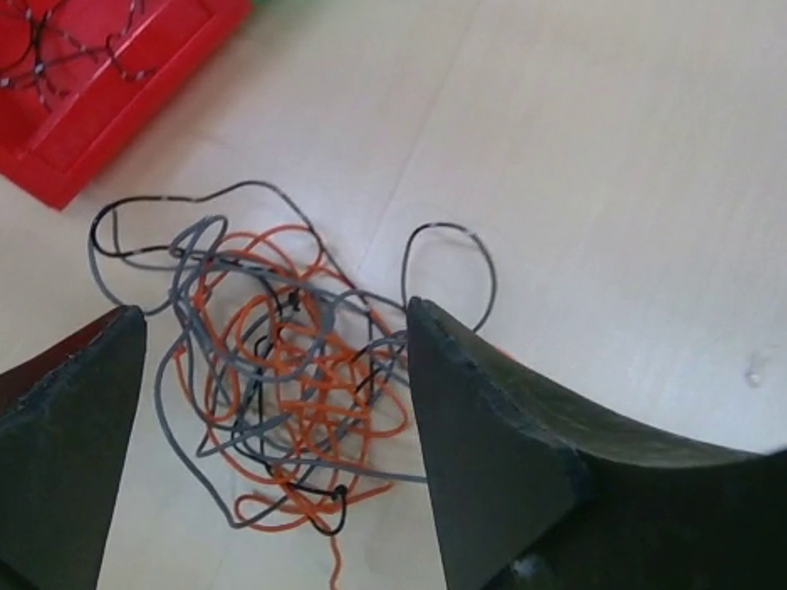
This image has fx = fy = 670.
<question>The gripper needs to line up with the red bin at pixel column 34, row 36; what side-to-side move does that take in inches? Tell me briefly.</question>
<answer>4.9 inches to the left, approximately.</answer>
<question>Suppose you drive the end effector forward by 4 inches. Would you still come up short of the red bin at pixel column 34, row 36?</question>
<answer>Yes.</answer>
